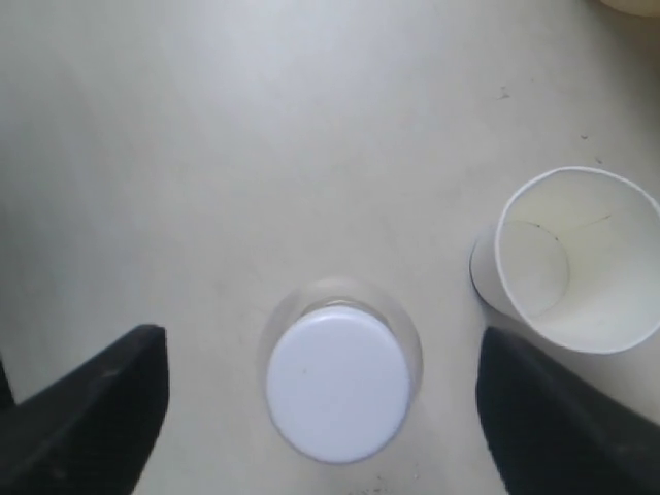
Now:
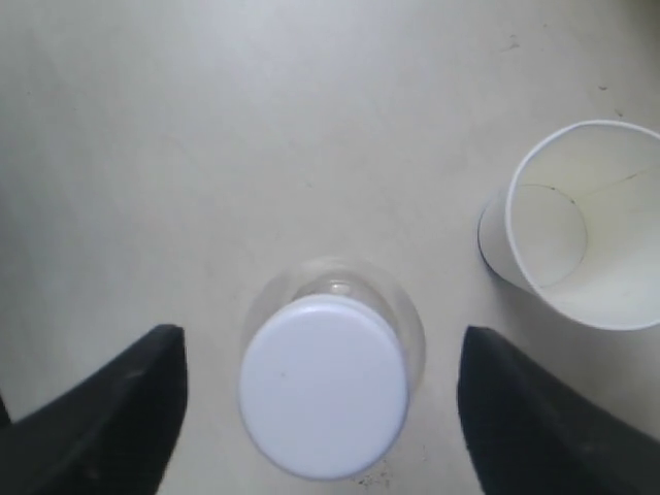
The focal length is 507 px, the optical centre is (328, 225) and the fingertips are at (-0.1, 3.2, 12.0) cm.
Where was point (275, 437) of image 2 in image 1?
[297, 425]
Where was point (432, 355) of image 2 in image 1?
[428, 371]
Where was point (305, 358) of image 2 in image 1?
[322, 359]
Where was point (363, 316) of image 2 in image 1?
[372, 323]
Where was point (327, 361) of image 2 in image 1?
[340, 362]
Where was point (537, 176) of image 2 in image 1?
[524, 214]
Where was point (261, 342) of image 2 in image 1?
[285, 346]
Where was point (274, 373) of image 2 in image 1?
[296, 371]
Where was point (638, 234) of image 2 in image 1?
[614, 269]
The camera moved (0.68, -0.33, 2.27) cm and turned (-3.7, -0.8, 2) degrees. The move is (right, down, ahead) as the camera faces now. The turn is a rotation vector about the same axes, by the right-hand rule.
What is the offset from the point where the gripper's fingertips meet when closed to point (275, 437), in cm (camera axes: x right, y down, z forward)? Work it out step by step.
Same point in image 1: (297, 425)
Lens distortion: small
With the camera's turn undone = (297, 425) rotated by (3.7, 0.8, -2) degrees = (311, 389)
Disparity in y = 389 − 437 = -48 px
Pixels from centre = 389 − 225 = 164 px
Depth = (focal length × move down − pixels from centre × move ahead) / disparity = (507 × (-0.33) − 164 × 2.27) / (-48) = (-167.31 − 372.28) / (-48) = -539.59 / (-48) = 11.2 cm
Right of the camera = (x − centre x) × depth / focal length = (275 − 328) × 11.2 / 507 = -1.2 cm
Down from the camera = (y − centre y) × depth / focal length = (437 − 225) × 11.2 / 507 = 4.7 cm
From the fingertips = (right, down, depth) − fingertips = (-1.2, 4.7, 11.2) − (-0.1, 3.2, 12.0) = (-1.1, 1.5, -0.8) cm
Between the fingers? maybe
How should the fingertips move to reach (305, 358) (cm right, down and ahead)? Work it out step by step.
Same point in image 1: (322, 359)
Lens distortion: small
With the camera's turn undone = (322, 359) rotated by (3.7, 0.8, -2) degrees = (333, 325)
Disparity in y = 325 − 358 = -33 px
Pixels from centre = 325 − 225 = 100 px
Depth = (focal length × move down − pixels from centre × move ahead) / disparity = (507 × (-0.33) − 100 × 2.27) / (-33) = (-167.31 − 227) / (-33) = -394.31 / (-33) = 11.9 cm
Right of the camera = (x − centre x) × depth / focal length = (305 − 328) × 11.9 / 507 = -0.5 cm
Down from the camera = (y − centre y) × depth / focal length = (358 − 225) × 11.9 / 507 = 3.1 cm
From the fingertips = (right, down, depth) − fingertips = (-0.5, 3.1, 11.9) − (-0.1, 3.2, 12.0) = (-0.4, -0.1, -0.1) cm
Between the fingers? yes
